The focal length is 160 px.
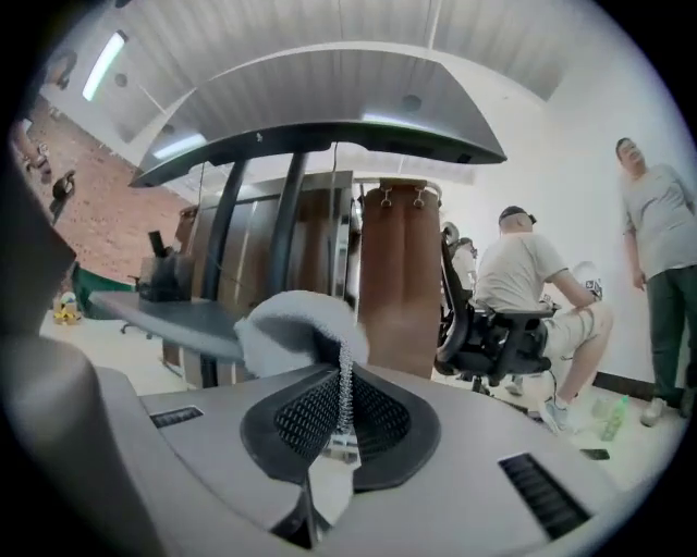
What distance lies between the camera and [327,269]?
473 mm

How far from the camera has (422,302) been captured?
17.89 inches

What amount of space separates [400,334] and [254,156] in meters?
0.65

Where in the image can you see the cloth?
[292,323]

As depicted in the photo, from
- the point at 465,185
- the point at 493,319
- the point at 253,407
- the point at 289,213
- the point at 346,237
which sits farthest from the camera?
the point at 465,185

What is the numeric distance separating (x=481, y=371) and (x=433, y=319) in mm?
438

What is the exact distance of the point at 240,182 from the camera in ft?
1.38

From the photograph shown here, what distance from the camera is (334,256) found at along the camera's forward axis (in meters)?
0.48

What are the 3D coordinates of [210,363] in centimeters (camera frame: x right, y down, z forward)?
(-39.0, 25.0, 34.9)

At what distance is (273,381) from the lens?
78 mm

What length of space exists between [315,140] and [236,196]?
0.30 meters

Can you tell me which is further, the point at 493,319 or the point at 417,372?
the point at 493,319

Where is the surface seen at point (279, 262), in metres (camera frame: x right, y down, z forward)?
(-0.164, -0.031, 0.369)

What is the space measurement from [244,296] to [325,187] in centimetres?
47.0

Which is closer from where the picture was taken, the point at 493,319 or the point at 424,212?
the point at 424,212

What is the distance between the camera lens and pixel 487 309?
65.3 cm

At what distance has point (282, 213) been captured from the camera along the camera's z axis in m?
0.39

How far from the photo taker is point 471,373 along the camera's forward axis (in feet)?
1.85
